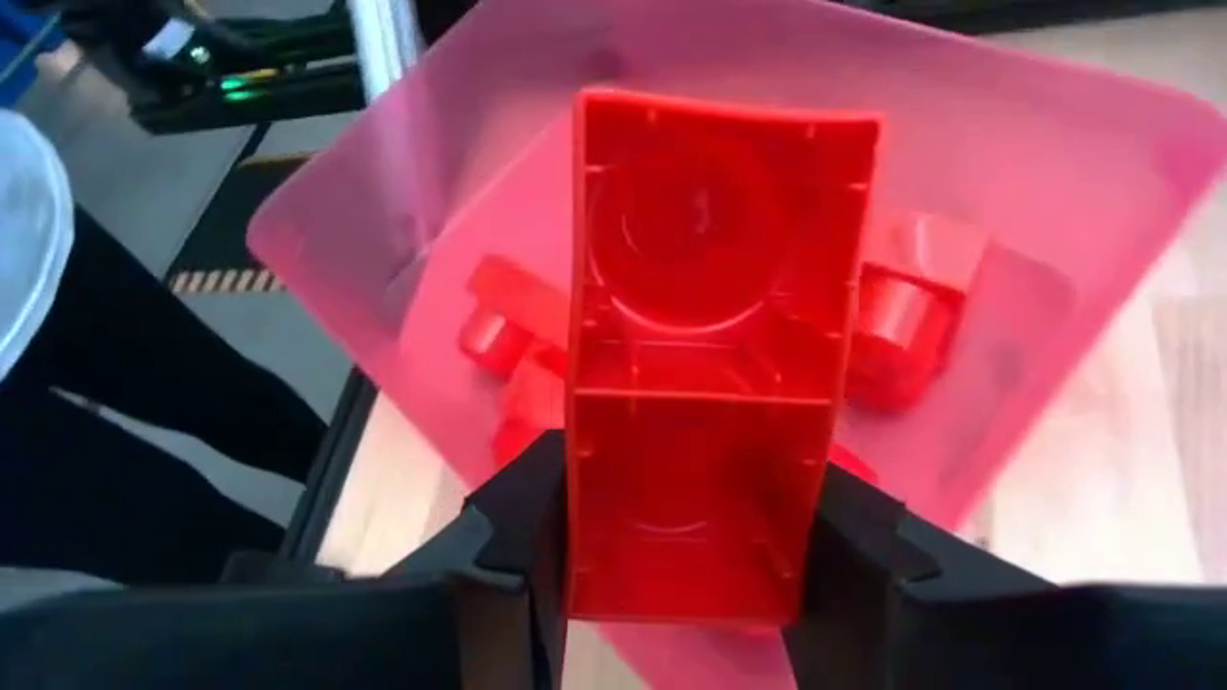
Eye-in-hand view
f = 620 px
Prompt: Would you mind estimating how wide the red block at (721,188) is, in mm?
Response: 31 millimeters.

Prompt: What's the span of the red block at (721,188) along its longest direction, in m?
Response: 0.065 meters.

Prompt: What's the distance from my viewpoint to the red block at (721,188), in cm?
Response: 6.8 centimeters.

